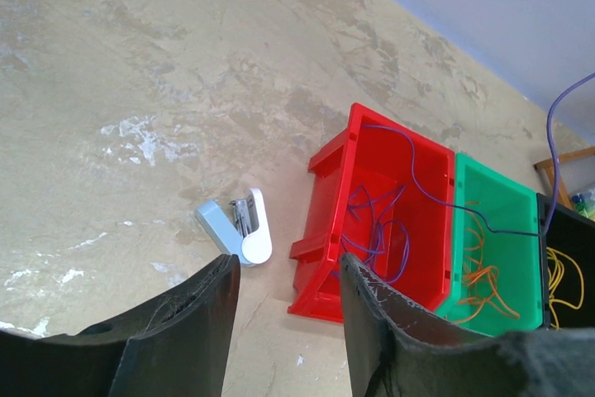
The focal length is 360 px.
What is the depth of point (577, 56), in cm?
50.9
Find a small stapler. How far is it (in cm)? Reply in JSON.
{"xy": [239, 236], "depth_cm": 28.8}
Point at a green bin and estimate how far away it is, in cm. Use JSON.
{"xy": [487, 192], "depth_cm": 39.0}
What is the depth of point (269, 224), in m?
0.329
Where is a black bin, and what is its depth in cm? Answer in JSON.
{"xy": [573, 237], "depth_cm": 44.3}
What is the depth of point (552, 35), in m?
0.490
